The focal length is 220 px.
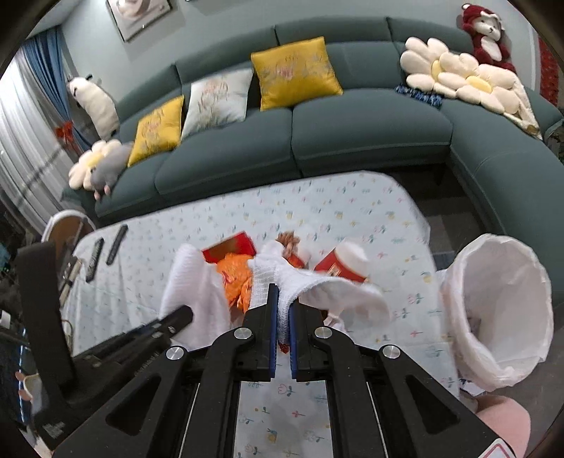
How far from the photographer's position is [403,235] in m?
0.335

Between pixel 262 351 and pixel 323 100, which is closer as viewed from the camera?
pixel 262 351

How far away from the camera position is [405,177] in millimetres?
1008

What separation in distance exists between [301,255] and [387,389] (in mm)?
319

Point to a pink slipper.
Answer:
(504, 419)

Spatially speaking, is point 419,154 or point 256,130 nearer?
point 419,154

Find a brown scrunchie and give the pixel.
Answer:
(287, 240)

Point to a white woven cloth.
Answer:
(324, 285)

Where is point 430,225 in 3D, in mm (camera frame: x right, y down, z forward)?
(652, -50, 811)

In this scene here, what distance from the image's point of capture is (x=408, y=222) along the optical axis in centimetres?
34.7

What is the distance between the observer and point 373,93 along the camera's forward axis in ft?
2.762

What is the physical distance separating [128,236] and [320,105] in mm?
935

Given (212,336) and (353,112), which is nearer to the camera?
(212,336)

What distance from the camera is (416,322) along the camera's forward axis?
0.805 feet

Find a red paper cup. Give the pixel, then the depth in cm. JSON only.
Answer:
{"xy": [338, 264], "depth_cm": 25.8}

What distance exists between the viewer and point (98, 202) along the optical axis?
105.3 centimetres

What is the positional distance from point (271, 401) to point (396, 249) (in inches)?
11.70

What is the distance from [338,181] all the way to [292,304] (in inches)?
16.13

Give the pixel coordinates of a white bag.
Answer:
[500,310]

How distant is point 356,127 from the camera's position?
72.3 centimetres

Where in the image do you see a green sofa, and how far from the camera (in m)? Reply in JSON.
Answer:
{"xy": [352, 134], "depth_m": 0.728}

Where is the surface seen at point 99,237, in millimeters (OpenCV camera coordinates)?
(-741, 1, 649)

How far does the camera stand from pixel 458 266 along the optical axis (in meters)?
0.239
